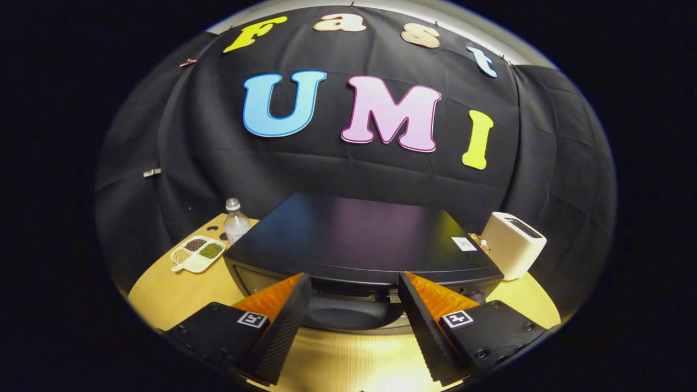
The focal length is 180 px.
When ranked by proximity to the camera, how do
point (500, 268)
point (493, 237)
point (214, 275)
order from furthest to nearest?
point (493, 237) > point (500, 268) > point (214, 275)

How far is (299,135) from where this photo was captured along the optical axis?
0.588 m

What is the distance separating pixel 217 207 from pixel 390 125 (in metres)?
0.771

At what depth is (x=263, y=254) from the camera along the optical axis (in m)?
0.159

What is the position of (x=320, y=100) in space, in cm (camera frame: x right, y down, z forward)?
(-10.3, -39.1, 55.1)

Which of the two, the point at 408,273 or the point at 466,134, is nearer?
the point at 408,273

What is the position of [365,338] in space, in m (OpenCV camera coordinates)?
(0.025, 0.258, 0.198)

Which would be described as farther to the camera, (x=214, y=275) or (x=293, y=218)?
(x=214, y=275)

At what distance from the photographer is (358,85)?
540mm

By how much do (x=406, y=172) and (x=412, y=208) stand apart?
36.9 cm

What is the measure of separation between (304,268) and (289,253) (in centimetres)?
2.9

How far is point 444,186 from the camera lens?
26.78 inches

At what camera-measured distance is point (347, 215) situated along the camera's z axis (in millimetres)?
267

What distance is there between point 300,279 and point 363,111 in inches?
24.61

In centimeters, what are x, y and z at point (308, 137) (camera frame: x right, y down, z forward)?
(-14.1, -23.8, 59.4)

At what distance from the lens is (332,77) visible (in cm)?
52.2

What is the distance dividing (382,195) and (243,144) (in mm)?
573

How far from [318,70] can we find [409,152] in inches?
19.76

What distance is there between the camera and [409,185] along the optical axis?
0.669 metres

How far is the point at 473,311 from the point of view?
5.6cm

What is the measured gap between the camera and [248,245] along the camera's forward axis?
169 mm

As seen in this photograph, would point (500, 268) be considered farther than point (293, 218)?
Yes

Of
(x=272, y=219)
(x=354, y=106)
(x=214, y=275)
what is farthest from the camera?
(x=354, y=106)
